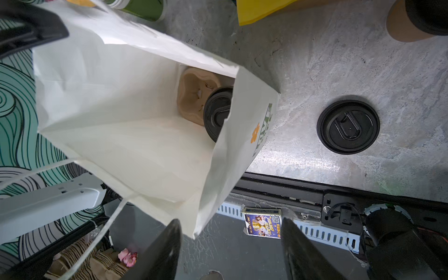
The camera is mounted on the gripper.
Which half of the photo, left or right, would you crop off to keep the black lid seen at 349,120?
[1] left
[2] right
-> 1
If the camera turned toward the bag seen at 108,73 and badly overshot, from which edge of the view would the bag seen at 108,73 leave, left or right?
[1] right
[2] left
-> 1
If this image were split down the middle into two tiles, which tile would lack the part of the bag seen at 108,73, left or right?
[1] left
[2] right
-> 2
